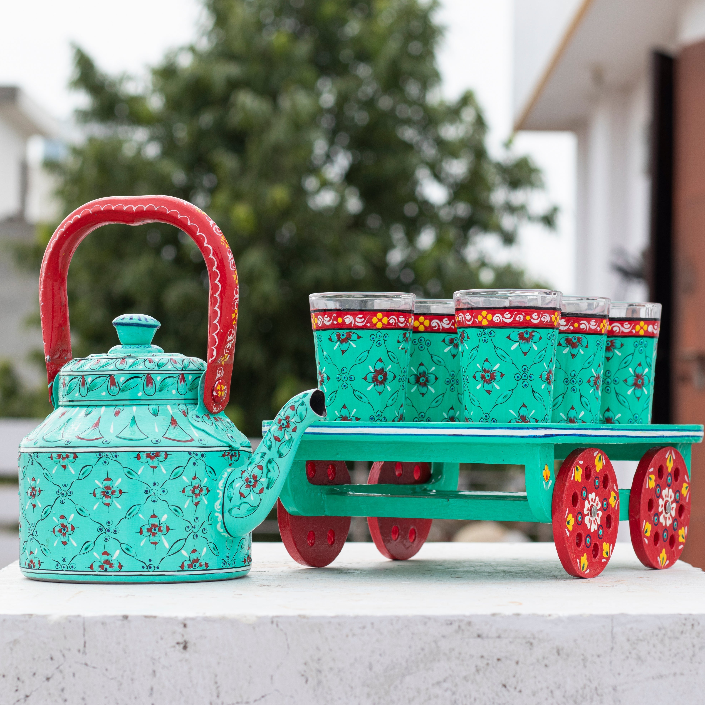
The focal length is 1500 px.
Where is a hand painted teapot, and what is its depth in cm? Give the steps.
Location: (146, 433)
Edges: (146, 196), (146, 579)
Span in pixels = 579 − 196 = 383 px
Real span ≈ 23.1 cm
Depth = focal length × real span / span in pixels = 1500 × 23.1 / 383 = 90.5 cm
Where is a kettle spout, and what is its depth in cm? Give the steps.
Location: (269, 465)
Edges: (227, 531), (316, 389)
Span in pixels = √((316 − 227)² + (531 − 389)²) = 168 px
Real span ≈ 10.1 cm
Depth = focal length × real span / span in pixels = 1500 × 10.1 / 168 = 90.2 cm
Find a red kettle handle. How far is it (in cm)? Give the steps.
Location: (139, 217)
Edges: (48, 247), (236, 312)
Span in pixels = √((236 − 48)² + (312 − 247)²) = 199 px
Real span ≈ 12.4 cm
Depth = focal length × real span / span in pixels = 1500 × 12.4 / 199 = 93.5 cm
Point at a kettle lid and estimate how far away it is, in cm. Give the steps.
Location: (131, 370)
Edges: (58, 378), (204, 363)
Span in pixels = √((204 − 58)² + (378 − 363)²) = 147 px
Real span ≈ 9.0 cm
Depth = focal length × real span / span in pixels = 1500 × 9.0 / 147 = 91.8 cm
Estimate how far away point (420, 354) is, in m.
1.00
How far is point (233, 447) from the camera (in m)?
0.92
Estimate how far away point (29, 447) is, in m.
0.91
